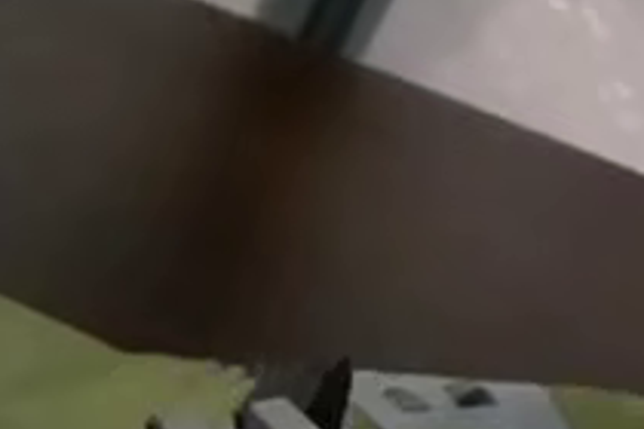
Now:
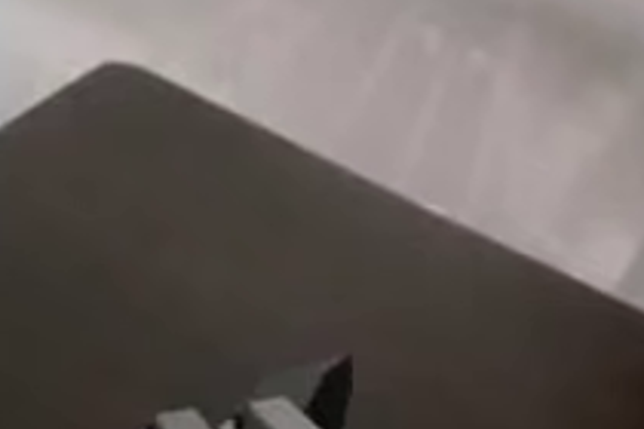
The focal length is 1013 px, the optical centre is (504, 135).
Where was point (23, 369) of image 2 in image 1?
out of view
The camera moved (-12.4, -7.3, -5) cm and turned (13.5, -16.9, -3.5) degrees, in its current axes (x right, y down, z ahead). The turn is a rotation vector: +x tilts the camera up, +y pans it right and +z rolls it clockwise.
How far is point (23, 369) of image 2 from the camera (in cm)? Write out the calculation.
Same point in image 1: out of view, so can't triangulate
Depth ≈ 41.8 cm
